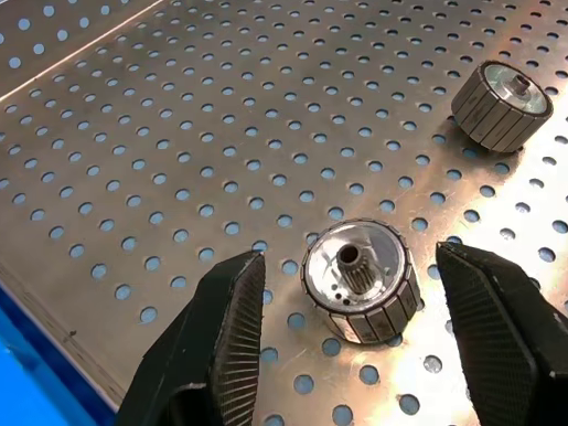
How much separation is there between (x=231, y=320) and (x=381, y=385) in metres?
0.09

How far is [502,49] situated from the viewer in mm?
230

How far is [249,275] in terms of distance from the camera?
9.2cm

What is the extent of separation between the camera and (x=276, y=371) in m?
0.15

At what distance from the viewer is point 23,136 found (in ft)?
0.76

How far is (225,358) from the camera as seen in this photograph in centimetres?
7.0

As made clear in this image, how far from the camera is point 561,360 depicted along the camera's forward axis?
0.06m

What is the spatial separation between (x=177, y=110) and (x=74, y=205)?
0.227ft

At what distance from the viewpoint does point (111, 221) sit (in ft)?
0.64

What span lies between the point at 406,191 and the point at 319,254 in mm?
57

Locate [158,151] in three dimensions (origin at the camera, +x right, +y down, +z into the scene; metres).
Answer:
(-0.061, -0.030, 0.214)

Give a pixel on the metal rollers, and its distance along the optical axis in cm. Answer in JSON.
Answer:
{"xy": [358, 295], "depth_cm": 14.1}

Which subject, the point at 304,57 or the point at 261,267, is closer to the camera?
the point at 261,267

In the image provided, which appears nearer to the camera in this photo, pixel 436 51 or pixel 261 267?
pixel 261 267

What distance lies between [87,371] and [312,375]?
3.17 inches

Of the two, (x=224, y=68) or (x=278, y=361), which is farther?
(x=224, y=68)

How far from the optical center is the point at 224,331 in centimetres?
7.2

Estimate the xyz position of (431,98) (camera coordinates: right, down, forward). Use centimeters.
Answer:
(7.5, -5.8, 21.5)
